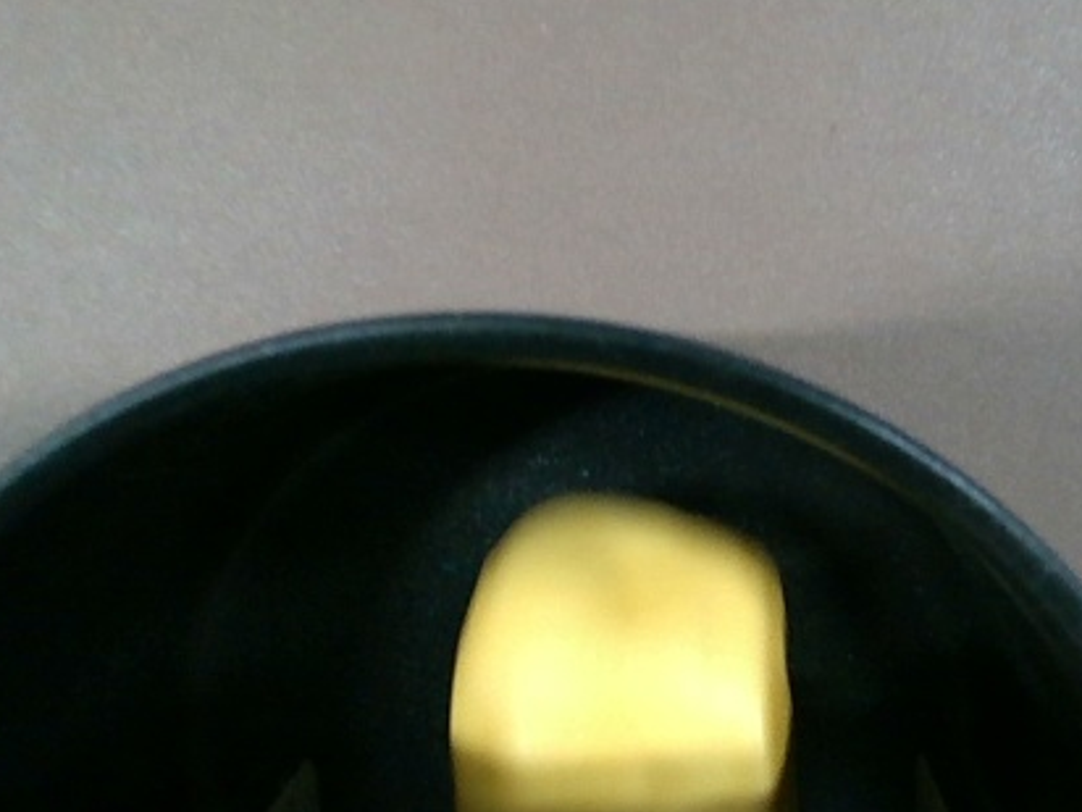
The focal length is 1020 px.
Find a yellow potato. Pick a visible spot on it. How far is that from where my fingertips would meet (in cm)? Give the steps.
Where the fingertips would meet: at (619, 776), depth ≈ 16.4 cm
Yellow potato: at (613, 692), depth ≈ 14.6 cm
Forward = object depth − fingertip depth = 14.6 − 16.4 = -1.8 cm
Right of the fingertips ≈ 0.0 cm
Down from the fingertips ≈ -1.9 cm
Total distance = √(forward² + right² + down²) = √((-1.8)² + 0.0² + (-1.9)²) = 2.6 cm
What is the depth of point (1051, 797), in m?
0.152
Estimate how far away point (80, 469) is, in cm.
12.0
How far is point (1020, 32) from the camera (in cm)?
18.4
